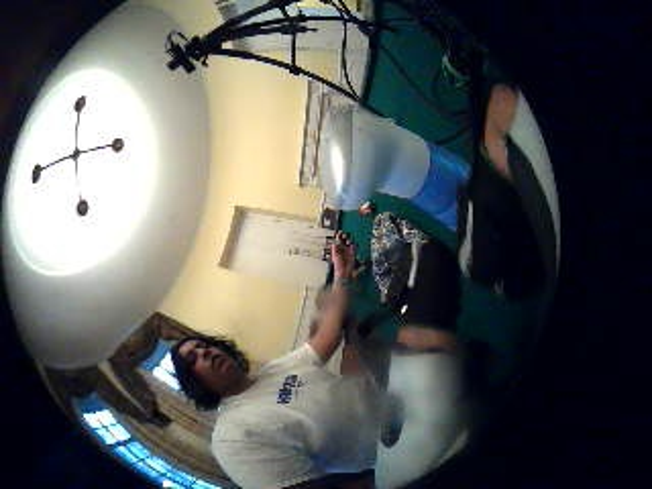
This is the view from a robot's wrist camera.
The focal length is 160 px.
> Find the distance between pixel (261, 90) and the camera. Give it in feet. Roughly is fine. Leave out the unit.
8
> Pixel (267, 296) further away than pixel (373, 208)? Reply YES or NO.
YES.
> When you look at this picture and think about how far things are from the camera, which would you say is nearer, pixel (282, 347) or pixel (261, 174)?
pixel (282, 347)
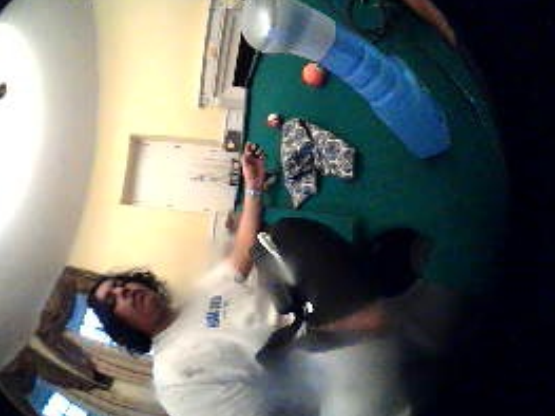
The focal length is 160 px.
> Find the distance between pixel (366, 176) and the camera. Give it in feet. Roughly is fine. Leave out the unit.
1
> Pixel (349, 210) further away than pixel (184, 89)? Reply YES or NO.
NO.
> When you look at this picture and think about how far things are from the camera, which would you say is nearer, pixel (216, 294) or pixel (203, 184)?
pixel (216, 294)
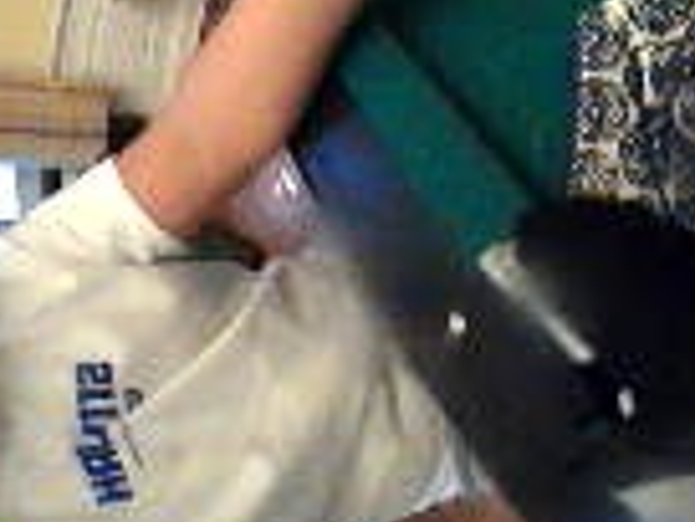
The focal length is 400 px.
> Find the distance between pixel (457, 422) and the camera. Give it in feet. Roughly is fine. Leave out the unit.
1
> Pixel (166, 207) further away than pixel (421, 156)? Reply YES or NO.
YES.
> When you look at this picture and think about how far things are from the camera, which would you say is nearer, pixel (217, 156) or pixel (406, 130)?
pixel (406, 130)
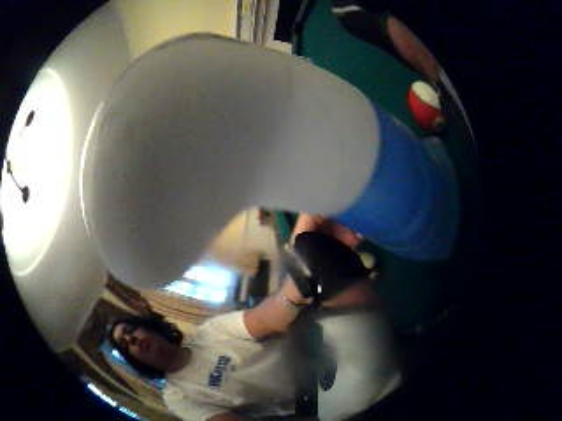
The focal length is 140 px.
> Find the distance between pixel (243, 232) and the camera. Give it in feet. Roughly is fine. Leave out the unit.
9
